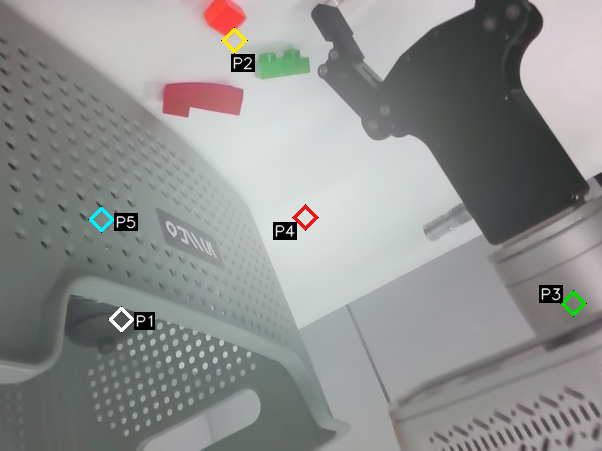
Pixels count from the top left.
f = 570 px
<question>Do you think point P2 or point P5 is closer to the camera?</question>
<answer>Point P5</answer>
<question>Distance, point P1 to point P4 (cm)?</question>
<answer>About 17.9 centimetres</answer>
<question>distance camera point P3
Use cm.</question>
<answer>About 22.5 centimetres</answer>
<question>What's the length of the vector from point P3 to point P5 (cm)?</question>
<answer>About 19.0 centimetres</answer>
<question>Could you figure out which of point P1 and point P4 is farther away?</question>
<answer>Point P4</answer>
